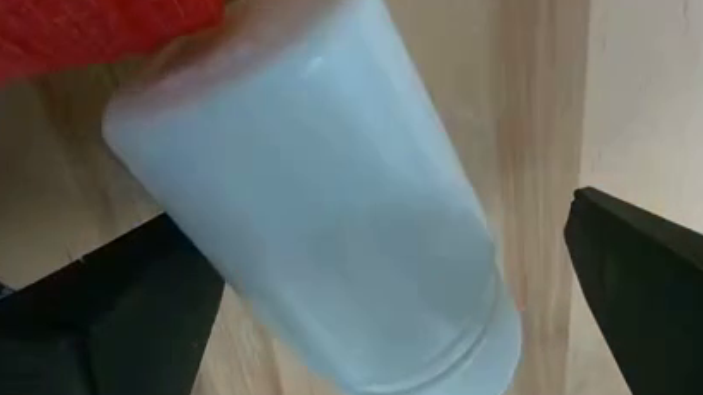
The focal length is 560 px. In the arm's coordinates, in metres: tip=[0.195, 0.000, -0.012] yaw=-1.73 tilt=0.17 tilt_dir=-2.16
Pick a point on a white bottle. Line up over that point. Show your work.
White bottle: at (330, 194)
Where the gripper would land: (413, 218)
Offset right in the image ≈ -0.019 m
Offset up in the image ≈ 0.022 m
Image right, in the arm's axes = (cos(yaw), sin(yaw)) = (cos(-1.73), sin(-1.73)) = (-0.159, -0.987)
Image up, in the arm's axes = (-sin(yaw), cos(yaw)) = (0.987, -0.159)
Move = offset right * image right + offset up * image up = -0.019 * (-0.159, -0.987) + 0.022 * (0.987, -0.159) = (0.025, 0.015) m
Goal = tip + move = (0.195, 0.000) + (0.025, 0.015) = (0.220, 0.015) m
Distance to move = sqrt(0.025^2 + 0.015^2) = 0.029 m
Lined up to begin with (within 0.02 m)? 0.029 >= 0.02, so no
